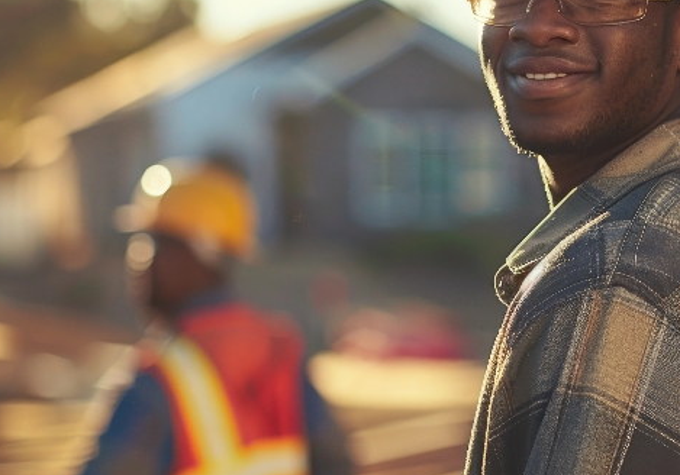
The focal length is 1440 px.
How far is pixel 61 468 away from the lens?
8.90m

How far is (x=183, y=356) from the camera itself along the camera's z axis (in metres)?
4.00

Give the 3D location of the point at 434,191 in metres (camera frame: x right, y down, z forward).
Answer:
(2.21, -1.07, 33.88)

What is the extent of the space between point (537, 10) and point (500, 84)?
14cm

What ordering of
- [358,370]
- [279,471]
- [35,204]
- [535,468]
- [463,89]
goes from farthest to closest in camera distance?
1. [35,204]
2. [463,89]
3. [358,370]
4. [279,471]
5. [535,468]

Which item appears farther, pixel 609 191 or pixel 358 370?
pixel 358 370

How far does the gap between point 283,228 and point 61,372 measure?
1835 cm

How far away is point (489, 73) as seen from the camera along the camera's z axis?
2311mm

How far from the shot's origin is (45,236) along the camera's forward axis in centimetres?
4748

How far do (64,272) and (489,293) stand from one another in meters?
11.0

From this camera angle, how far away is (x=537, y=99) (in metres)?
2.16

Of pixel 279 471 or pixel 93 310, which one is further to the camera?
pixel 93 310

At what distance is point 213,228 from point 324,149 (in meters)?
29.7

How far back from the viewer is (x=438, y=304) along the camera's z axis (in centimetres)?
2635

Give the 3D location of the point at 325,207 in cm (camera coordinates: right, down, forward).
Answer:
(-34, -71, 3429)

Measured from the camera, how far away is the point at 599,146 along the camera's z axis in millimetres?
2186

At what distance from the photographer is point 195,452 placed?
13.0 feet

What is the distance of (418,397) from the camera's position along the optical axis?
14.8 metres

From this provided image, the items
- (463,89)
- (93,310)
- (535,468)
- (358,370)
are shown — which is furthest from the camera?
(463,89)

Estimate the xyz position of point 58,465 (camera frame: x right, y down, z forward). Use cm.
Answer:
(-175, 142, 918)

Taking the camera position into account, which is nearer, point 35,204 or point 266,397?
point 266,397

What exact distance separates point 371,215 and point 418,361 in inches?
672

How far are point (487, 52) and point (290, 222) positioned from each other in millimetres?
32182
